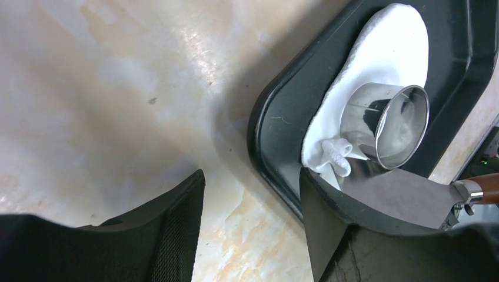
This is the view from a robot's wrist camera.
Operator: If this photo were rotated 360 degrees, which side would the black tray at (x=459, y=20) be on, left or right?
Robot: right
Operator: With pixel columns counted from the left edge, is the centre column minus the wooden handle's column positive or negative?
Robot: negative
